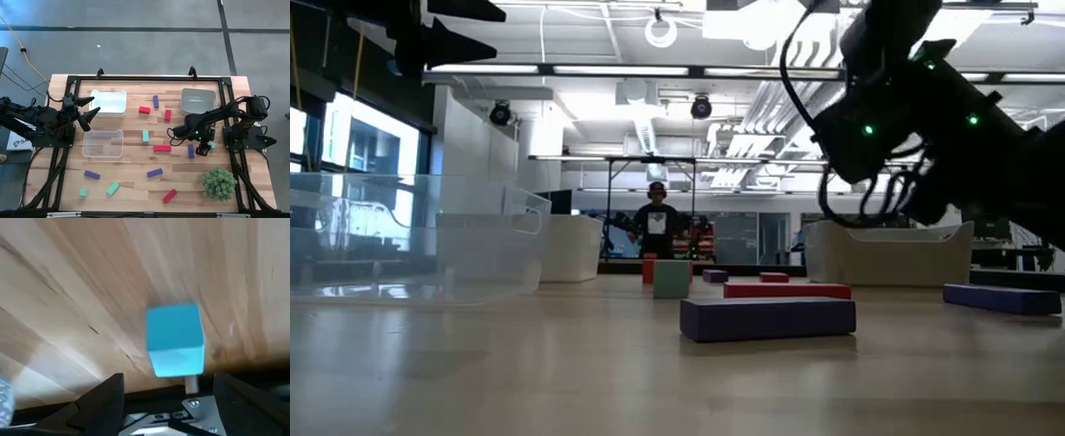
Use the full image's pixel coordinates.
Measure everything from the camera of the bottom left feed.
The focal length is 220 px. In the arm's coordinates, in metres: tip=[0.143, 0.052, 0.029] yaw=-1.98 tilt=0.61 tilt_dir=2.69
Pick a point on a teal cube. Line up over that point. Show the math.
Teal cube: pixel (174, 340)
Where the gripper would land: (172, 360)
Error right in the image ≈ 0.000 m
Error up in the image ≈ 0.009 m
Image right, in the arm's axes = (cos(yaw), sin(yaw)) = (cos(-1.98), sin(-1.98)) = (-0.398, -0.917)
Image up, in the arm's axes = (-sin(yaw), cos(yaw)) = (0.917, -0.398)
Move = error right × image right + error up × image up = 0.000 × (-0.398, -0.917) + 0.009 × (0.917, -0.398) = (0.008, -0.004) m
New position = tip + move = (0.143, 0.052) + (0.008, -0.004) = (0.151, 0.048) m
Distance to move = √(0.008² + (-0.004)²) = 0.009 m
Lined up to begin with (within 0.02 m)? 0.009 < 0.02, so yes
